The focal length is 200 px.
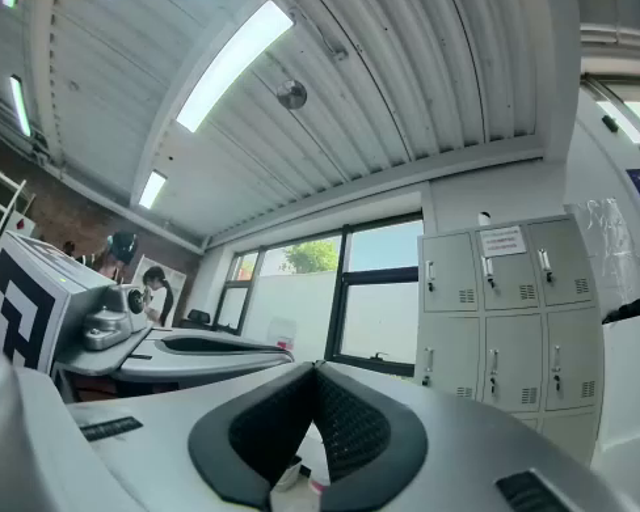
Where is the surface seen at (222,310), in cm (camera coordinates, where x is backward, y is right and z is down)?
(-337.8, -180.7, 101.7)

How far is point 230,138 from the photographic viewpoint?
5.838 ft

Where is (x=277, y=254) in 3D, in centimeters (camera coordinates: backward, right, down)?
(-310.5, -67.6, -2.2)

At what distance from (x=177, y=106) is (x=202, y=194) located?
1.557 m

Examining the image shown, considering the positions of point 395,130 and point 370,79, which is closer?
point 370,79

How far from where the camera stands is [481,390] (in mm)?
566

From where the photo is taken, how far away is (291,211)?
258.4 cm

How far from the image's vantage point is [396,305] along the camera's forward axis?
1691 mm

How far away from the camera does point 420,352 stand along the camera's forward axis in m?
0.828

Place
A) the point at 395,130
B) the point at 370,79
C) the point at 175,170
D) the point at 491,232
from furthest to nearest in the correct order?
the point at 175,170, the point at 395,130, the point at 370,79, the point at 491,232

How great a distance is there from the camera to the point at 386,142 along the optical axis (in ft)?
5.369

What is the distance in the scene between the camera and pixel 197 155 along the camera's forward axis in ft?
6.654

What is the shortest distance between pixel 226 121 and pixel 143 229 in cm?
324.1

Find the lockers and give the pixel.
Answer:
[513,322]

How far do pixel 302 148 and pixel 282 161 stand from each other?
11.71 inches

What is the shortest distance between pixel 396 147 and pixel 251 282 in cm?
274.8

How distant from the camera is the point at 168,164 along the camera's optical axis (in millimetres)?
2169

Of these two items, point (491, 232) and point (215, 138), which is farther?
point (215, 138)
